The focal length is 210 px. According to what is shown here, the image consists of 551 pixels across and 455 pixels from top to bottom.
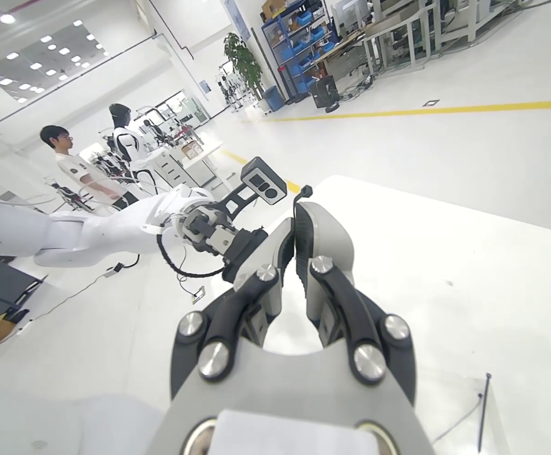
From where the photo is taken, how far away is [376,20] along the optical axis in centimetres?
284.4

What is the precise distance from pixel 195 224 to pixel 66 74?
733.0 centimetres

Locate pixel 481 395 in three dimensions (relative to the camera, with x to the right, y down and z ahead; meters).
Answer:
(0.265, 0.214, 0.251)

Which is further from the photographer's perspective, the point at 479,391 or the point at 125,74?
the point at 125,74

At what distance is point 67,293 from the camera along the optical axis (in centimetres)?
326.0

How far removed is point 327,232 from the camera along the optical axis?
9.7 cm

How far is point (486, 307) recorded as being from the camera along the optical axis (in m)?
0.300

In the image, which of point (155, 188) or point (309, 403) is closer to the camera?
point (309, 403)

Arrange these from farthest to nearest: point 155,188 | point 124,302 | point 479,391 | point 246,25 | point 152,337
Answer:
point 246,25, point 155,188, point 124,302, point 152,337, point 479,391

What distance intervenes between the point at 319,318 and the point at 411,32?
155.36 inches

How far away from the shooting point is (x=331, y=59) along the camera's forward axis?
332.0 cm

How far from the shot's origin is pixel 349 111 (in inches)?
109.31

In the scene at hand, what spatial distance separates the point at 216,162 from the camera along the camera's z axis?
4298mm

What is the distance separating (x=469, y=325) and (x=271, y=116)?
5.238 metres

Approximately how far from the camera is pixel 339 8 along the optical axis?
112.26 inches

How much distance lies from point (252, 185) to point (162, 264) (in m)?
2.541

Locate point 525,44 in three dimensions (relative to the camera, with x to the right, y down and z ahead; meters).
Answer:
(2.543, -1.860, 1.723)
